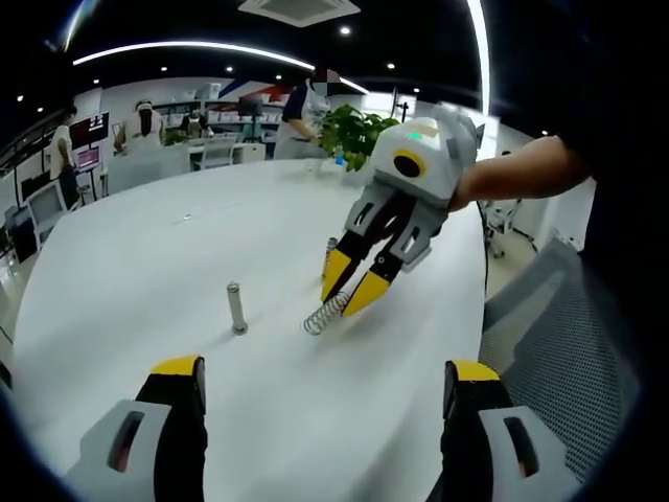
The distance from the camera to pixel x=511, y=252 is 283 cm.
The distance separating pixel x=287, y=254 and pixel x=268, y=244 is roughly 5 cm.
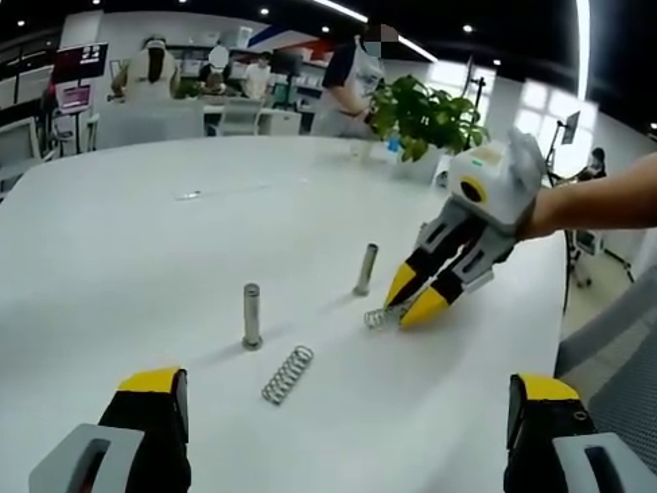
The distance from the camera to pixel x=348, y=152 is 108 cm.
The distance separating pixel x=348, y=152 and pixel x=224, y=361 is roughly 101 cm.
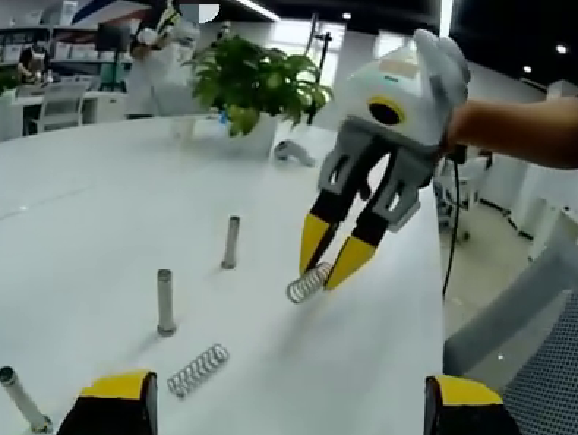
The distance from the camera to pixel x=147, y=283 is 28 cm.
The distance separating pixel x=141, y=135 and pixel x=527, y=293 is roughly 103 cm.
